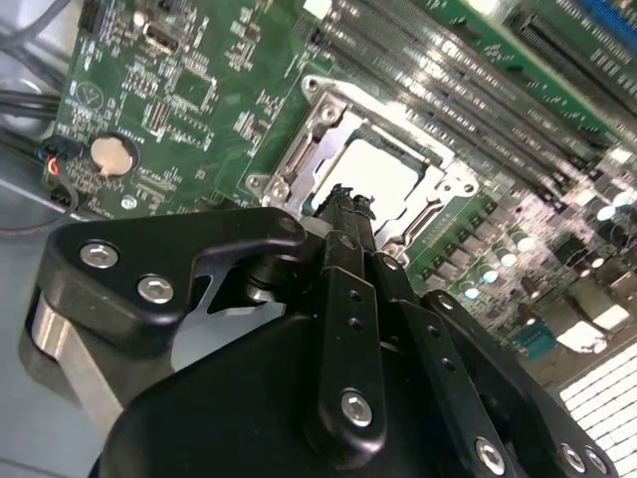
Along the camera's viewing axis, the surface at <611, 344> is 21.6 cm out.
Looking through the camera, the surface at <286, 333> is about 8.0 cm away.
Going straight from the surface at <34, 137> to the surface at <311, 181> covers 15.1 cm.
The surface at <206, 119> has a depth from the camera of 18.6 cm.
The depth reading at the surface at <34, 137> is 20.8 cm.
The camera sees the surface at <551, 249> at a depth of 22.1 cm.
